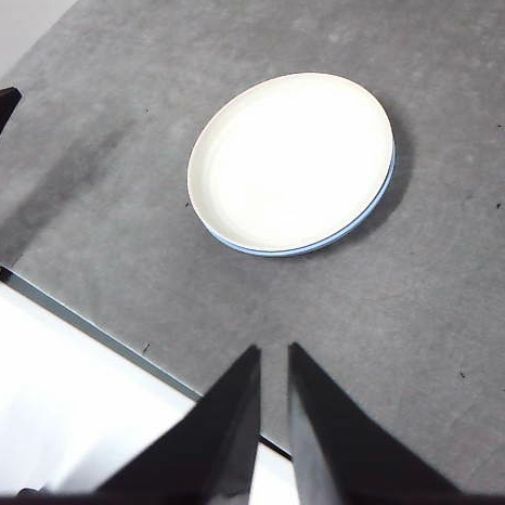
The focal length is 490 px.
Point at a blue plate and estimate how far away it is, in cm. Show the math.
Position in the image: (274, 250)
Edges: (195, 213), (388, 117)
Span in pixels = √((388 - 195)² + (213 - 117)²) = 216 px
True span ≈ 20.0 cm
Depth = focal length · true span / span in pixels = 490 · 20.0 / 216 = 45.4 cm
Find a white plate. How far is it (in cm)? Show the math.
Position in the image: (290, 159)
Edges: (195, 213), (388, 117)
Span in pixels = √((388 - 195)² + (213 - 117)²) = 216 px
True span ≈ 20.0 cm
Depth = focal length · true span / span in pixels = 490 · 20.0 / 216 = 45.4 cm
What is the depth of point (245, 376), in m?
0.102
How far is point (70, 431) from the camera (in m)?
0.419
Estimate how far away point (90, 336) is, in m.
0.470
